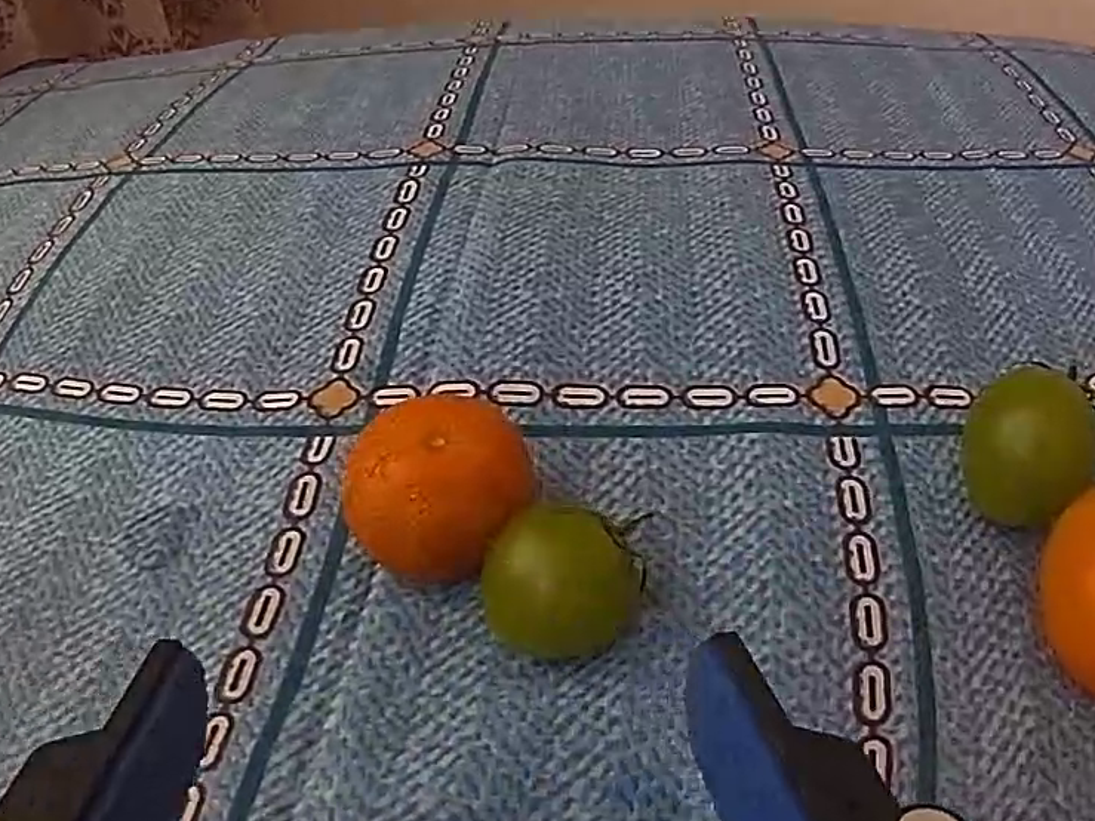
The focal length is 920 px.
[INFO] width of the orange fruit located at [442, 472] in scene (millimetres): 34
